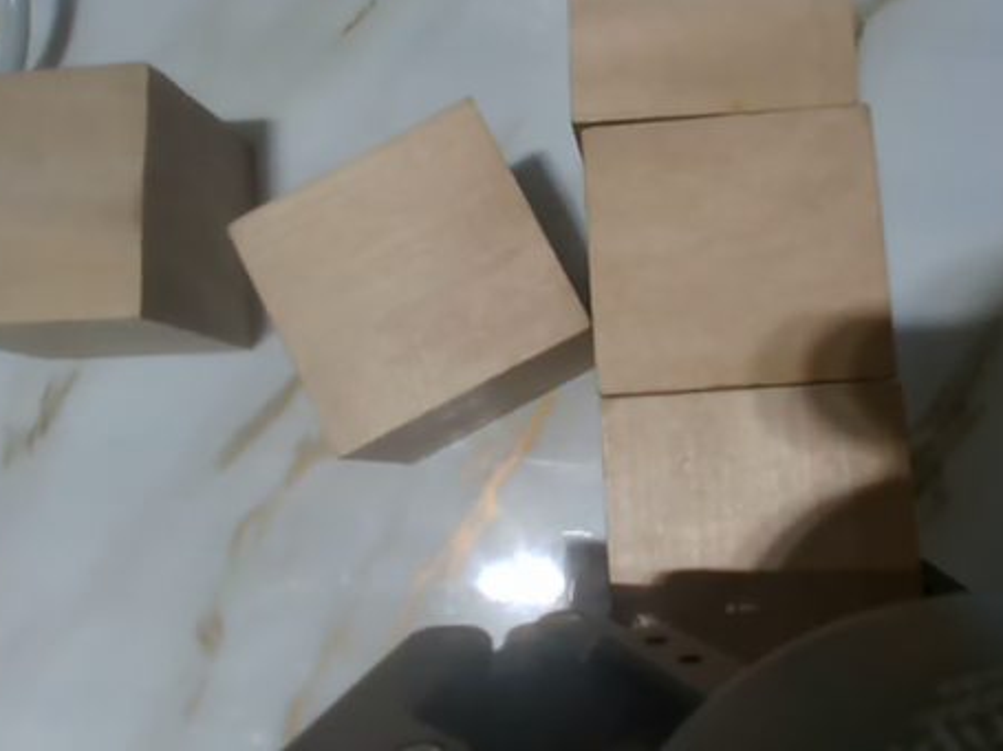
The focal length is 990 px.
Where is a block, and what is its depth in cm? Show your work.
Position in the image: (426, 311)
Opposite edges: (294, 357), (540, 228)
Span in pixels = sqrt((540 - 294)**2 + (357 - 228)**2) = 278 px
Real span ~ 5.9 cm
Distance = focal length * real span / span in pixels = 990 * 5.9 / 278 = 21.0 cm
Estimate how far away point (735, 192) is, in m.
0.206
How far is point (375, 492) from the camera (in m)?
0.264
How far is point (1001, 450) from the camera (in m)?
0.251
